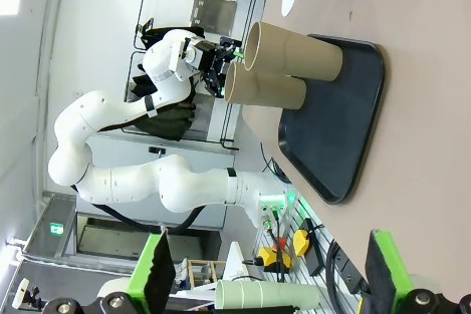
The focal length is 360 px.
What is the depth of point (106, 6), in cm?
377.6
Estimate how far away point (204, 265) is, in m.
3.873
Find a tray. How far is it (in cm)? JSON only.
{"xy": [323, 136], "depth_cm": 65.4}
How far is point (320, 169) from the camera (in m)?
0.644
